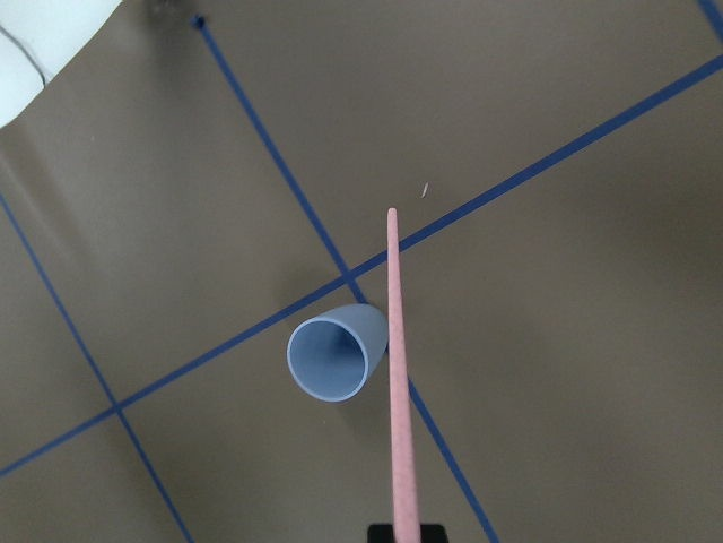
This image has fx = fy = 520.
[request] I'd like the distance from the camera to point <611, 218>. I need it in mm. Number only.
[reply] 464
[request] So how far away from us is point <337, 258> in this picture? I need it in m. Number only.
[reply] 0.563
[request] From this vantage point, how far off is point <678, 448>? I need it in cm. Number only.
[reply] 47.8
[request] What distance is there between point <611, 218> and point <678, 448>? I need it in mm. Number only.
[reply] 220
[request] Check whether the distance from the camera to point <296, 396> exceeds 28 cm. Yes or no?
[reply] yes
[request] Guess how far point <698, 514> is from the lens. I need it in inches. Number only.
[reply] 18.9
